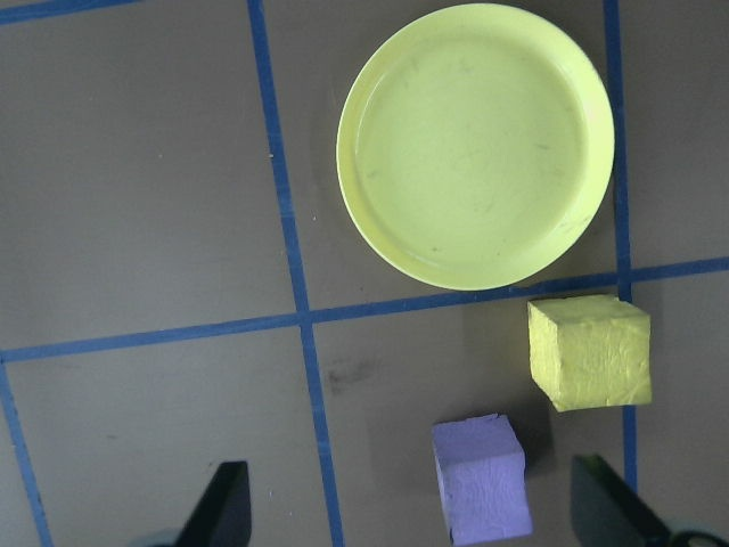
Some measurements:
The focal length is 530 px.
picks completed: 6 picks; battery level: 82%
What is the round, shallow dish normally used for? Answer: Serving or holding food
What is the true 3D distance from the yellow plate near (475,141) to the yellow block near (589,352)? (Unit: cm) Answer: 15.9
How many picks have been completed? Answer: 6 picks
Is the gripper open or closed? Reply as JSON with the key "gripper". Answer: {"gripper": "open"}
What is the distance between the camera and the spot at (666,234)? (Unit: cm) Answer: 37.8
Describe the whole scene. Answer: A round yellow plate, a yellow block and a purple block sit on a dark grey surface marked with a grid of blue lines. The plate is near the top, and the two blocks are below it. Two dark gripper fingers show at the bottom edge of the photo.
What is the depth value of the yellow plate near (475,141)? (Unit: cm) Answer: 36.6
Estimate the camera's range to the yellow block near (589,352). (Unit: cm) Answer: 33.5
